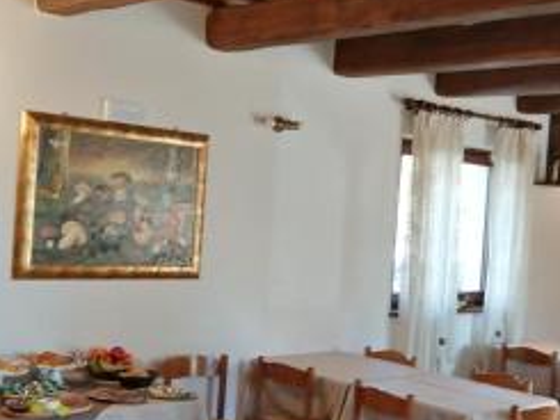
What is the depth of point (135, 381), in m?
4.11
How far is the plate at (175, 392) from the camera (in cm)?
403.3
